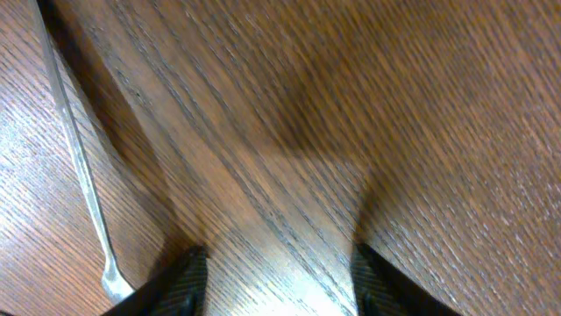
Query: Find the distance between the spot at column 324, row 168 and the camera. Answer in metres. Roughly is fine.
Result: 0.09
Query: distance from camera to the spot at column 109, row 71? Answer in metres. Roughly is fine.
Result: 0.09
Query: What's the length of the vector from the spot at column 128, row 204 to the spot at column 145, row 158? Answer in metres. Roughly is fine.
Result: 0.02
